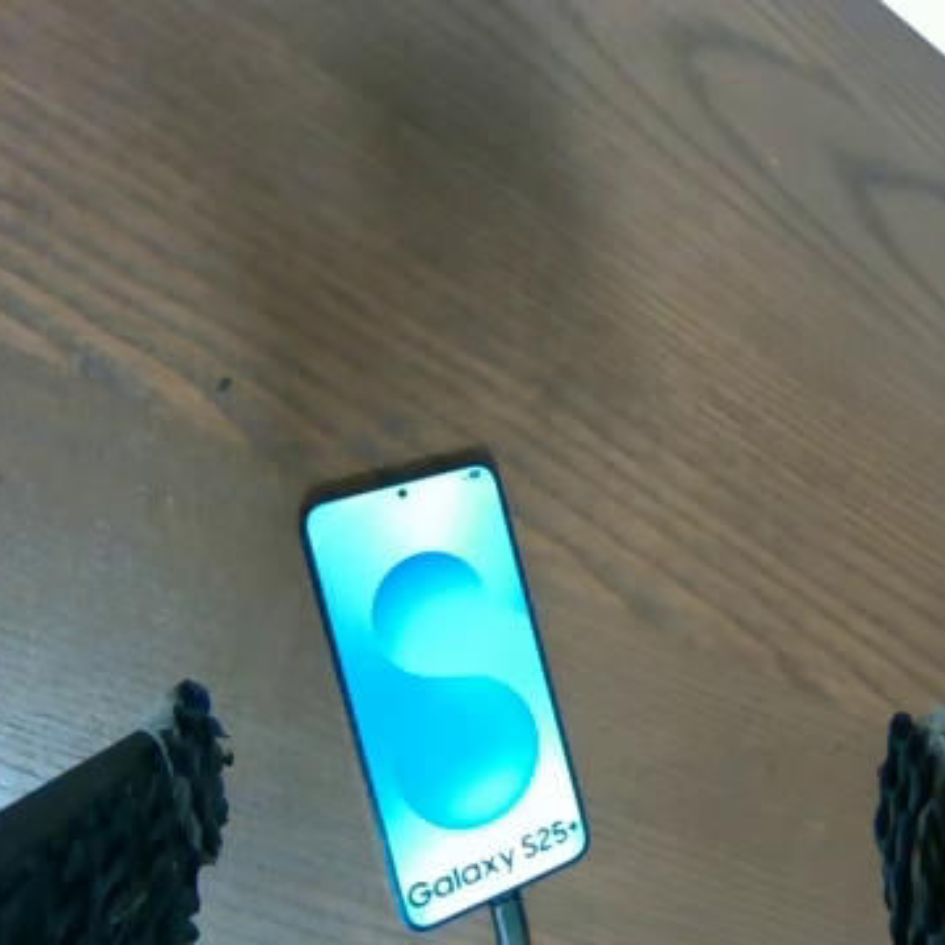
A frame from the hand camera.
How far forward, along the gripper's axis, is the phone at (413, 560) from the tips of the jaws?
approximately 18.9 cm
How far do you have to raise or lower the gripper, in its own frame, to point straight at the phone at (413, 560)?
down: 9.0 cm
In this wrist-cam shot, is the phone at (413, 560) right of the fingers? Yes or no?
no
